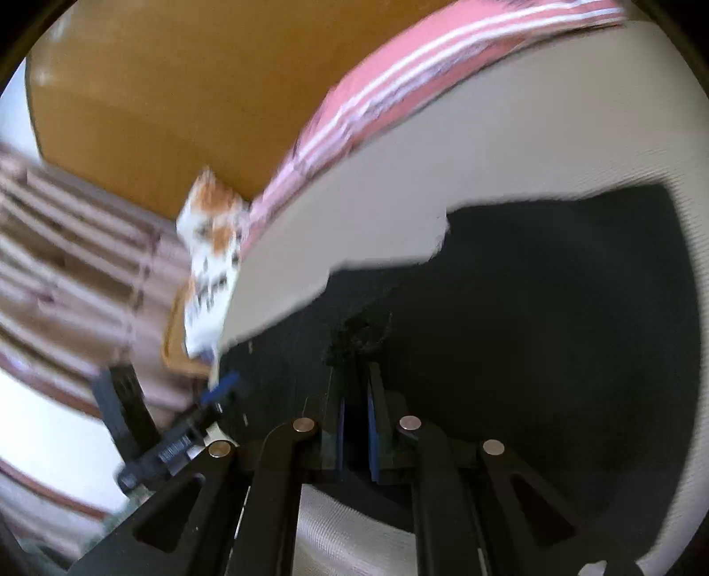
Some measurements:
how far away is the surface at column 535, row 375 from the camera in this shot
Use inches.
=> Approximately 5.3 inches
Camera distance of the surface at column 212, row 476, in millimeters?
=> Approximately 53 millimeters
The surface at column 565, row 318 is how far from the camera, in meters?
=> Approximately 0.131 meters
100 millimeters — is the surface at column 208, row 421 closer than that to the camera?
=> No
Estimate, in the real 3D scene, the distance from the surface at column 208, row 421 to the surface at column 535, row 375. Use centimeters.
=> Approximately 25.0 centimeters
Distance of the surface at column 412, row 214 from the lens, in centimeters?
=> Approximately 28.0 centimeters
